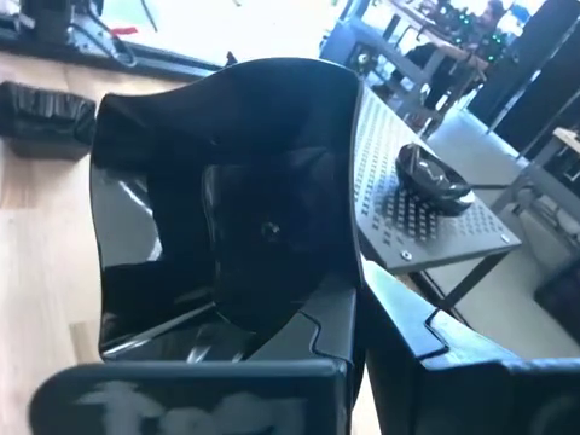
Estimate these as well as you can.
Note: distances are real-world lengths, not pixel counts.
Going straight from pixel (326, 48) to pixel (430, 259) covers 3.85m.
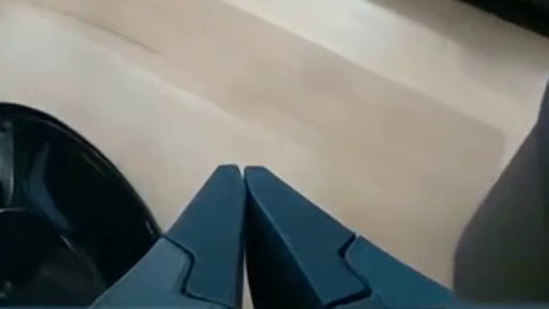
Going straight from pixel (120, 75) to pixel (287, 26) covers 0.07m.
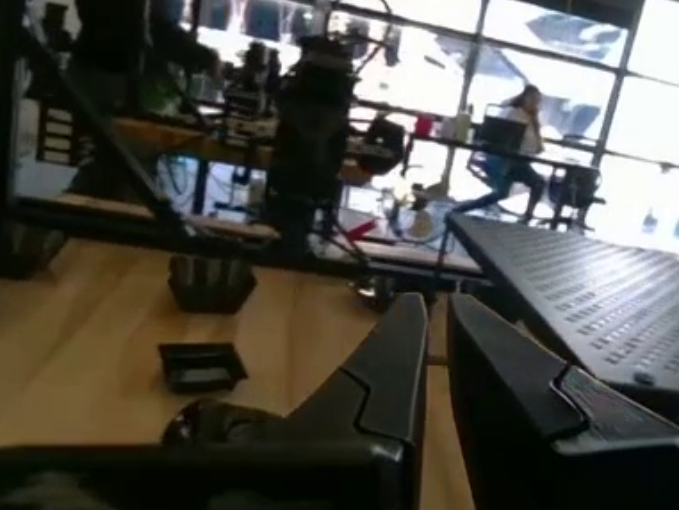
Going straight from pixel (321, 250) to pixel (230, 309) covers 0.21m.
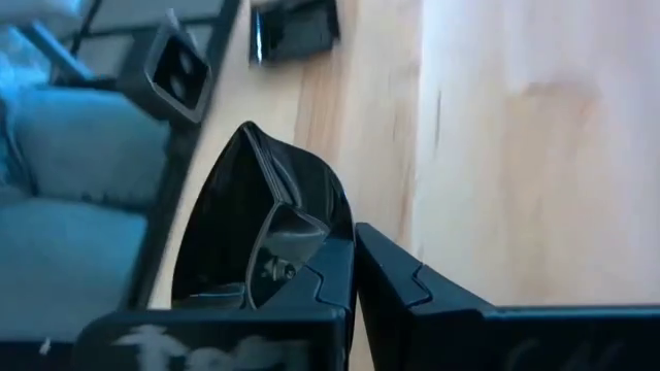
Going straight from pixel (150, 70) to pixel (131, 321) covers 0.19m.
